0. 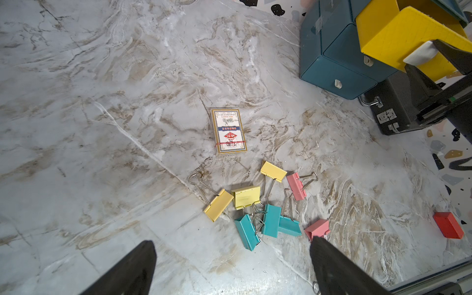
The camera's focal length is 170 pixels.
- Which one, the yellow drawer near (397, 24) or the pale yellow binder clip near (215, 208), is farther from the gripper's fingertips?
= yellow drawer
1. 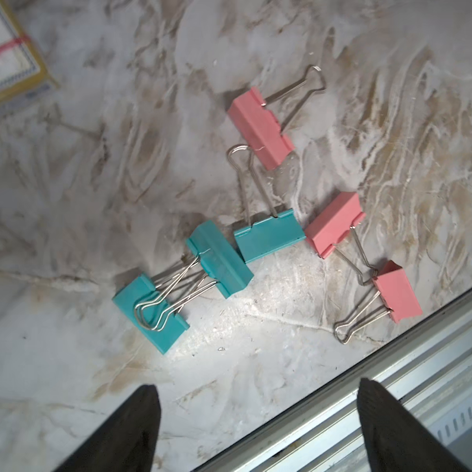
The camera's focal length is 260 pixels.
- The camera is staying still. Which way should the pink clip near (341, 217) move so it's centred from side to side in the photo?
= left
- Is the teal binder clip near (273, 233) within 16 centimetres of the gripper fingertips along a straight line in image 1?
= yes
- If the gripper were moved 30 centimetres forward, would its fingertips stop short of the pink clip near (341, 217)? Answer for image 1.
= no
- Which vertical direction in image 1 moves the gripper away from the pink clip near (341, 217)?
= down
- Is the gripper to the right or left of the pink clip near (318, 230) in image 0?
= left
